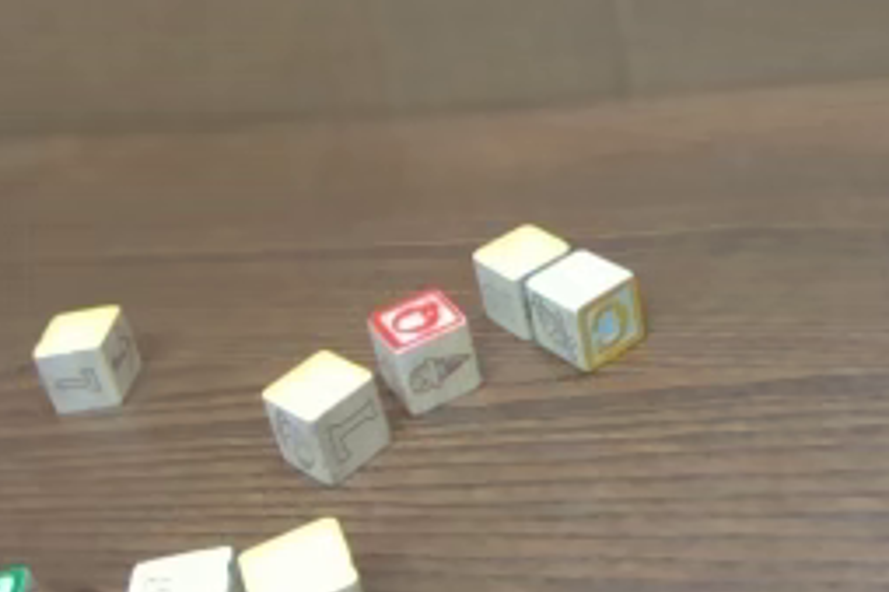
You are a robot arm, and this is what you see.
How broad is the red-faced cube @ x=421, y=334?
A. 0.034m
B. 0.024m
A
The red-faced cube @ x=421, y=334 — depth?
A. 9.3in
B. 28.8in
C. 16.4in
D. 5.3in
C
